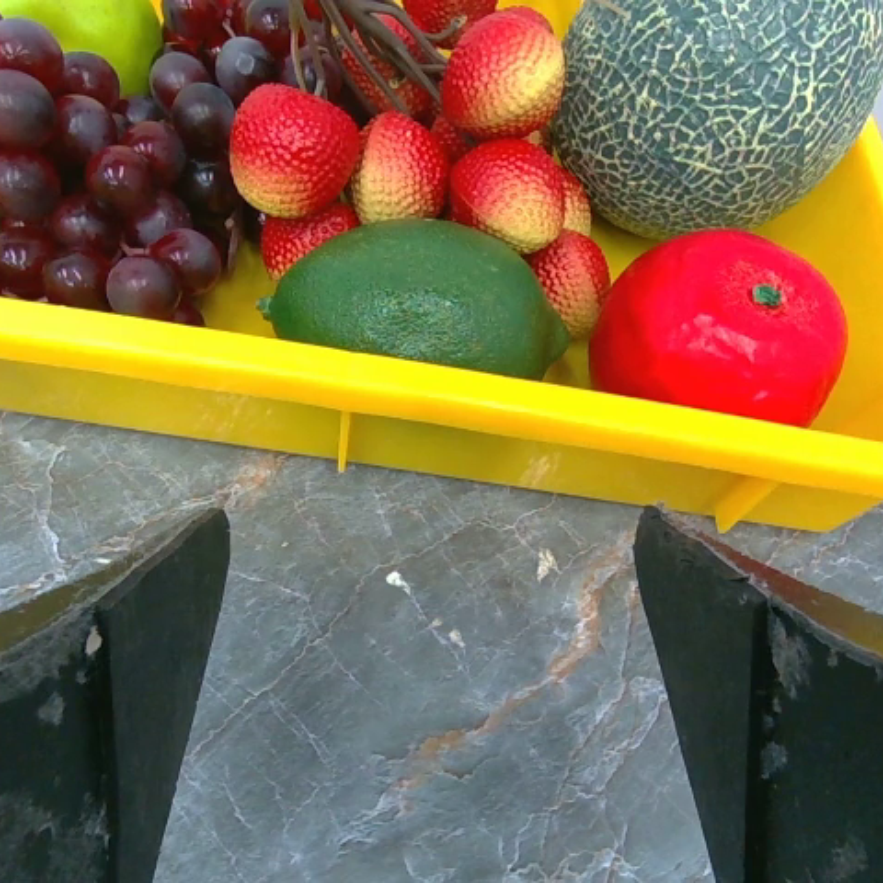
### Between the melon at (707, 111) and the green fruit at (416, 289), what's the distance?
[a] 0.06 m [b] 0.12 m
[b] 0.12 m

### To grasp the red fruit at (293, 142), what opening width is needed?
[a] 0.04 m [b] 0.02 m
[a] 0.04 m

